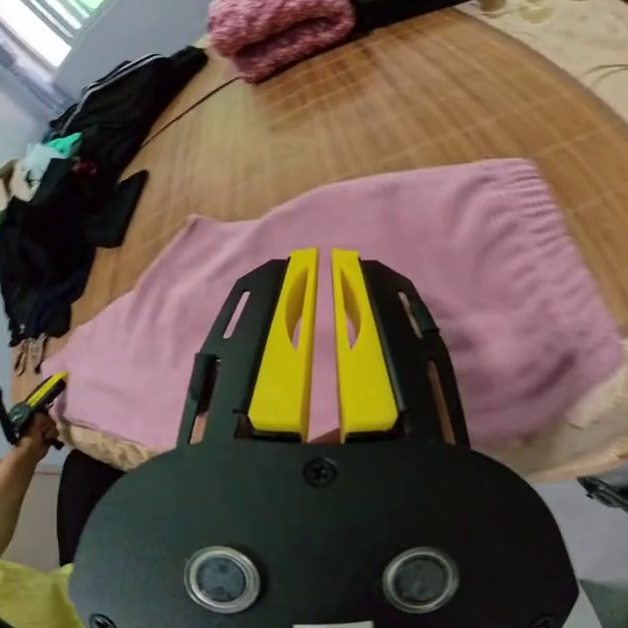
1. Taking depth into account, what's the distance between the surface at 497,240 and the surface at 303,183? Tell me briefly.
Looks like 20.8 cm.
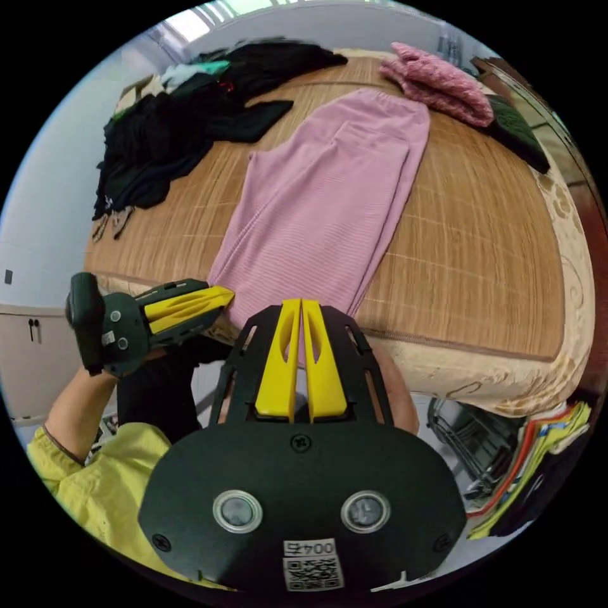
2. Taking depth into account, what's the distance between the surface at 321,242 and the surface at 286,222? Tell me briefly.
Looks like 5.6 cm.
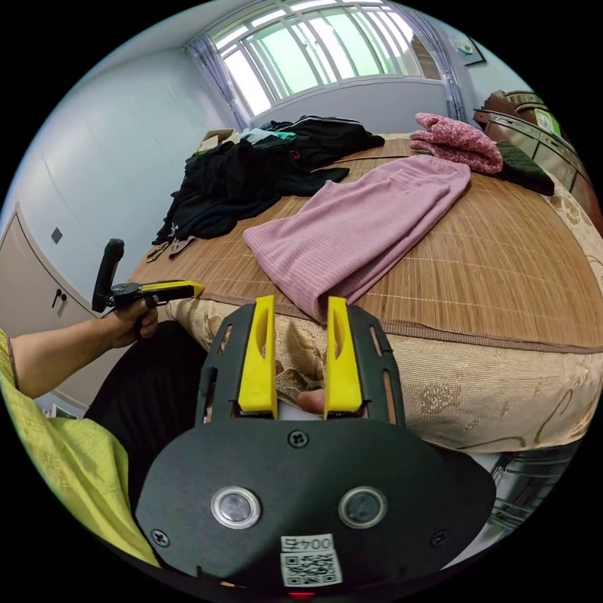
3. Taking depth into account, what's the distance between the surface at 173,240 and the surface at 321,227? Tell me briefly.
Looks like 79.8 cm.
